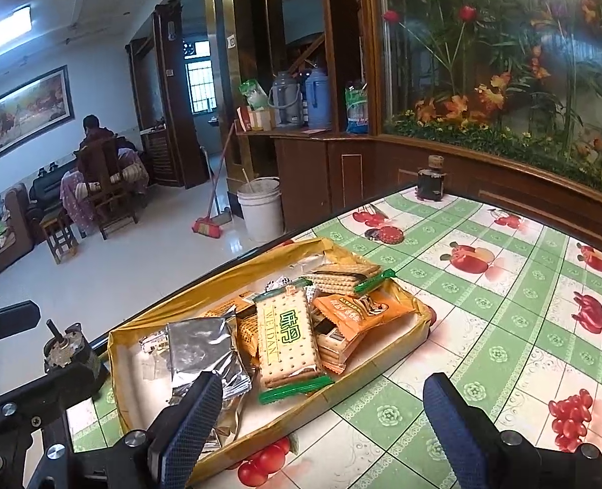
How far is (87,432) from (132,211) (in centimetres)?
321.2

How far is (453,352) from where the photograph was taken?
0.869ft

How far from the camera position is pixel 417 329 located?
256 mm

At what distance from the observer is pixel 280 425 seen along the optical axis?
19.7cm

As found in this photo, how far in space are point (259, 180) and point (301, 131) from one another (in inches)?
25.28

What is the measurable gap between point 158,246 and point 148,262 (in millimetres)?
228

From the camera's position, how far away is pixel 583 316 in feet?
0.88

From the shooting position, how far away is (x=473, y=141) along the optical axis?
1120 millimetres

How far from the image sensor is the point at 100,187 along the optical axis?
2545mm

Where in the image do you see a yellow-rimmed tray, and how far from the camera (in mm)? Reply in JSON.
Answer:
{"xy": [383, 354], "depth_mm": 235}

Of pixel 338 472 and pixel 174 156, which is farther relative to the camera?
pixel 174 156

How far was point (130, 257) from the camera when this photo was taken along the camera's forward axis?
223.9 centimetres

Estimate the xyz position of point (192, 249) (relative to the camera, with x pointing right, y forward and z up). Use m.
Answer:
(-0.794, 2.171, -0.021)

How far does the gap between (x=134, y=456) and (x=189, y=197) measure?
139.06 inches

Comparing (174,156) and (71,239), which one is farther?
(174,156)

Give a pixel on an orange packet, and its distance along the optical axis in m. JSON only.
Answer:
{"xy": [356, 311], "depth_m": 0.268}

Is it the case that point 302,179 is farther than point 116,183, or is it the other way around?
point 116,183

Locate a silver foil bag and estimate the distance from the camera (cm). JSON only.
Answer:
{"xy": [200, 349], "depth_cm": 23.6}

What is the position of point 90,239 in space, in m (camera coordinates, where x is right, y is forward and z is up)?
(-2.289, 2.777, 0.153)

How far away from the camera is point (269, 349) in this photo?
0.24 metres
